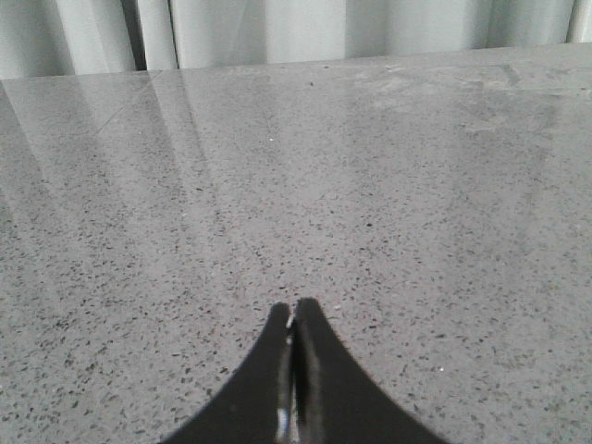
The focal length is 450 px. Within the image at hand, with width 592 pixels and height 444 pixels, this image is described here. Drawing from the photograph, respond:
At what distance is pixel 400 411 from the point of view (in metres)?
0.069

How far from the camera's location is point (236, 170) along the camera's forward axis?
1.158ft

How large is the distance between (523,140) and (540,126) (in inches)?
1.44

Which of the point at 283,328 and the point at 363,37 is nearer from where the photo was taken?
the point at 283,328

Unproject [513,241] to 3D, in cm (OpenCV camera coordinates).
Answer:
(12.1, 1.7, 25.2)

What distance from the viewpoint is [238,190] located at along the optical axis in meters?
0.326

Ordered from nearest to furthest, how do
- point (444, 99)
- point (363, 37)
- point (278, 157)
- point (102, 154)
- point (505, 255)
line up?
point (505, 255) → point (278, 157) → point (102, 154) → point (444, 99) → point (363, 37)

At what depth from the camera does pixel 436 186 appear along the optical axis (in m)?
0.310

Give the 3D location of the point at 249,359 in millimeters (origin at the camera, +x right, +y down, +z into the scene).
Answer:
(-8, 28, 85)

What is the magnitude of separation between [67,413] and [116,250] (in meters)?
0.109

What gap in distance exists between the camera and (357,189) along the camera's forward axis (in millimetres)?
314

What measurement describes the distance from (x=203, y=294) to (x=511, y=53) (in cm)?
55.6

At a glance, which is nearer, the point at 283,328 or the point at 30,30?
the point at 283,328

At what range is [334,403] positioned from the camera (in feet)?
0.230

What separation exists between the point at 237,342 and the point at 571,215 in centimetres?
20.8

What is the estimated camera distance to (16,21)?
0.627 metres

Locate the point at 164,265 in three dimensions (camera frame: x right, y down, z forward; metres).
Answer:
(-0.072, 0.030, 0.254)

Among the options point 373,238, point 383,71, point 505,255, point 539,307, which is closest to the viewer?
point 539,307

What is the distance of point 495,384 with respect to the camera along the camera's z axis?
175 mm

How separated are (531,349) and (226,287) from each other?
0.463 feet

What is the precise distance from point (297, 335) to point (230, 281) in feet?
0.488

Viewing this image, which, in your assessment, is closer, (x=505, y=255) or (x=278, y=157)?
(x=505, y=255)

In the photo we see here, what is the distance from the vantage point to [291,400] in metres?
0.080
